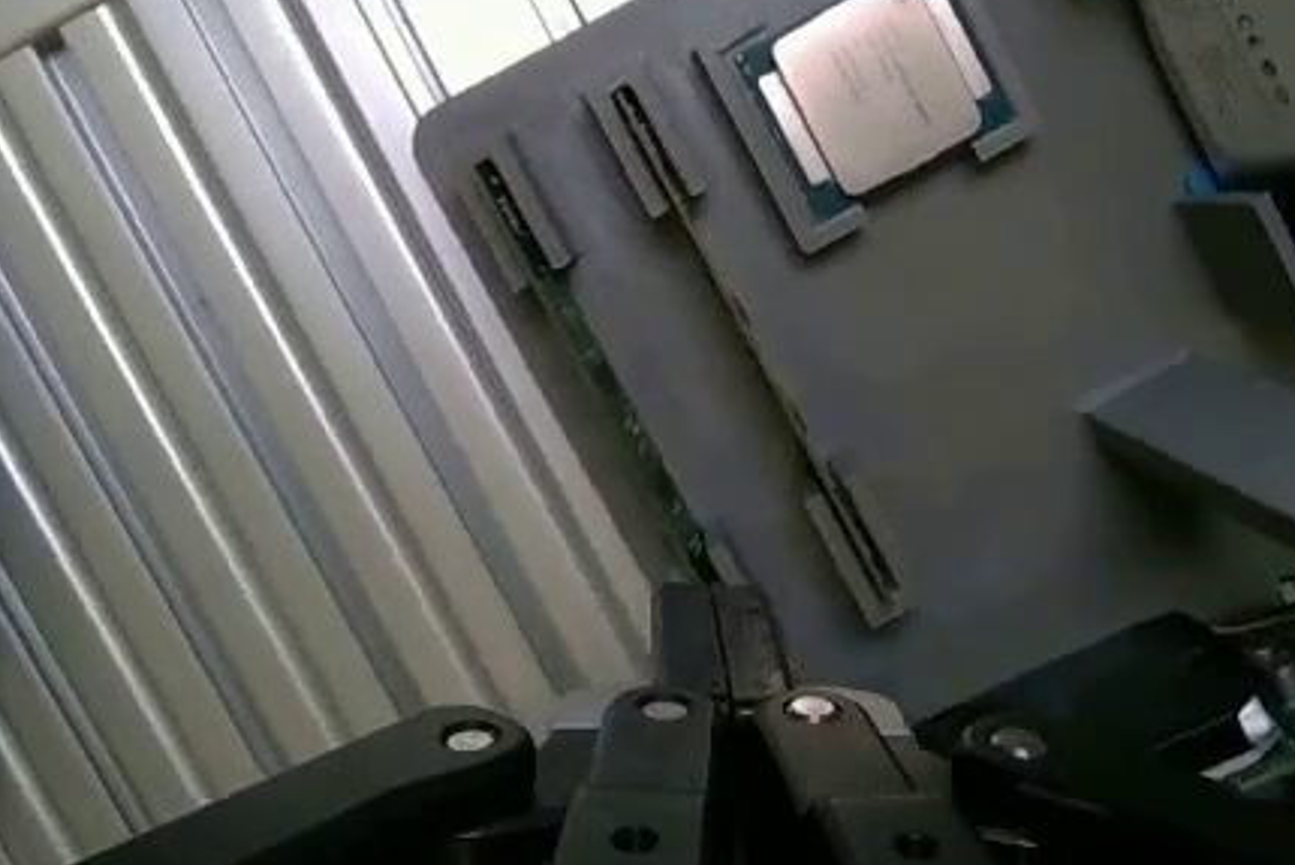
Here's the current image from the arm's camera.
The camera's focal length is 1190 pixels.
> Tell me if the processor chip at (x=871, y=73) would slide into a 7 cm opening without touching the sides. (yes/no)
Yes.
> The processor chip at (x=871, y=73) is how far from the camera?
27.9 cm.
